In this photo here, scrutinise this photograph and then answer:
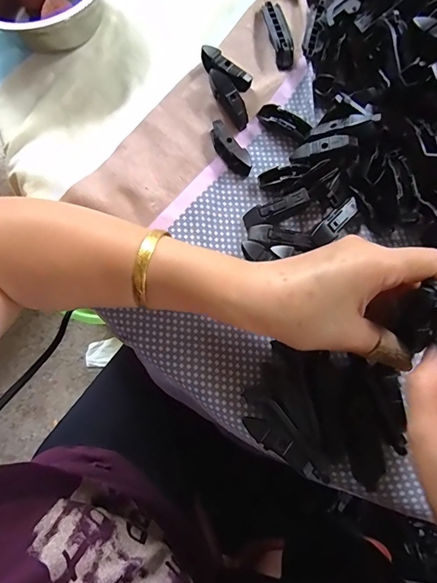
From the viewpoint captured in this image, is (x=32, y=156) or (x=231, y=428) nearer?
(x=231, y=428)

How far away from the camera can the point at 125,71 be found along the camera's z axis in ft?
1.145

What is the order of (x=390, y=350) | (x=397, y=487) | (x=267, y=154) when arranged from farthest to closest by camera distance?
(x=267, y=154)
(x=397, y=487)
(x=390, y=350)

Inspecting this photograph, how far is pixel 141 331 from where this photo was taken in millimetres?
279

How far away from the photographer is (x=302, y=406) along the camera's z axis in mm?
250

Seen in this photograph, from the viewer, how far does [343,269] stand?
0.200 m

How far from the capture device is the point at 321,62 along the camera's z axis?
33.0 cm

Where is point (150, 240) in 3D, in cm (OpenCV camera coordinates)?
(-4.2, -3.2, 23.5)

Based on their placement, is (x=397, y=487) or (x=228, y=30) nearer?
(x=397, y=487)

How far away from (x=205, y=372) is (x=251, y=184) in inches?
6.21

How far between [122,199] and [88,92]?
122 mm

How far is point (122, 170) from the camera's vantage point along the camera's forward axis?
311 millimetres

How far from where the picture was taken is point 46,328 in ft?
3.617

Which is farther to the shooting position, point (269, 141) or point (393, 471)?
point (269, 141)

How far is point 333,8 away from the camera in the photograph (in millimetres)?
321

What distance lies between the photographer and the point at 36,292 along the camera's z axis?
0.826 ft

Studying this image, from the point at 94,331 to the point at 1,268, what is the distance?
35.43 inches

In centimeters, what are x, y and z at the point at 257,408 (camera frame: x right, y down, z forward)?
(2.7, 8.1, 26.0)

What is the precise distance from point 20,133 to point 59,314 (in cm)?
87.1

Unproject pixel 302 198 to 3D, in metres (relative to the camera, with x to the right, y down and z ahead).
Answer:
(0.064, -0.070, 0.283)

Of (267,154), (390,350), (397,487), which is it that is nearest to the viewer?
(390,350)

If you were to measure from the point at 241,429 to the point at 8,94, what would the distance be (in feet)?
1.190

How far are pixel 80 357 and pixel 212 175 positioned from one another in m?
0.911
